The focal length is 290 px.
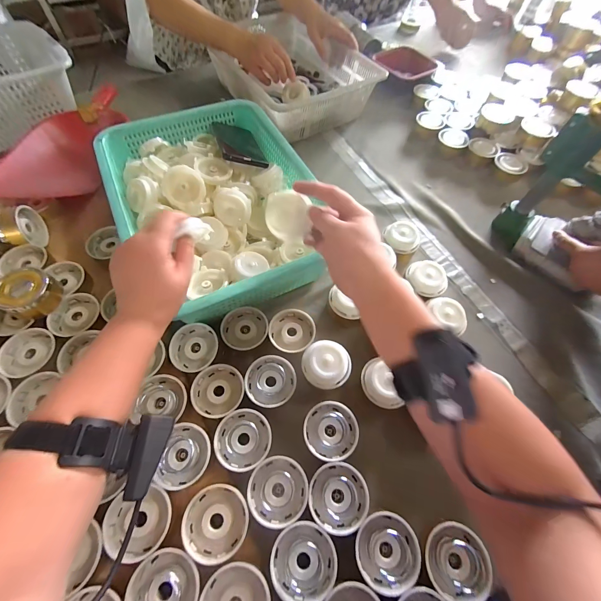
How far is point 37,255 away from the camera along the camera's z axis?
18.32 inches

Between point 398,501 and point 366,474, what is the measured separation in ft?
0.150

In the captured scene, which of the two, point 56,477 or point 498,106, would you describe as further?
point 498,106

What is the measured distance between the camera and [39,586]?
194 mm

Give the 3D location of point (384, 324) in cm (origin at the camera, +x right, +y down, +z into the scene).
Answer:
(7.9, 2.2, 27.3)

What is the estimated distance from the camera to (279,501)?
1.083 ft

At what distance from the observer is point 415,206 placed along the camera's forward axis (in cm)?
58.3

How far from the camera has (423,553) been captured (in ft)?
1.010

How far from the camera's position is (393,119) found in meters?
0.708

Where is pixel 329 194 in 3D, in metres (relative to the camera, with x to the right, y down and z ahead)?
(0.032, -0.114, 0.316)

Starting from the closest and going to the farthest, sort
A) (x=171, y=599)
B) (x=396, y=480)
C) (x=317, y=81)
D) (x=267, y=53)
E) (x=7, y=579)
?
(x=7, y=579) → (x=171, y=599) → (x=396, y=480) → (x=267, y=53) → (x=317, y=81)

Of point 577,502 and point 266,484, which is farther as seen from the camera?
point 266,484

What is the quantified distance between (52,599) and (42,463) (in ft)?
0.292

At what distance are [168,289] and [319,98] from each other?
54.6cm

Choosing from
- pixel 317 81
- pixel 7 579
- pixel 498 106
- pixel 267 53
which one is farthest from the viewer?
pixel 317 81

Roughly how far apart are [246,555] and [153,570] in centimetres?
9.3

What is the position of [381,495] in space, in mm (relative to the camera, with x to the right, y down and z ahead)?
(102, 246, 369)

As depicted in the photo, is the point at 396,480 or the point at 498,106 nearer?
the point at 396,480

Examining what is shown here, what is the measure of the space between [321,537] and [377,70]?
836 millimetres

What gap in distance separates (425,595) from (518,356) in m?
0.335

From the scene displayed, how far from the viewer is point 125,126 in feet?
1.615

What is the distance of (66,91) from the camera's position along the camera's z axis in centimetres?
59.0

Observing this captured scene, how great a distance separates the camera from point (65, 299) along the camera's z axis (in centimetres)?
42.1
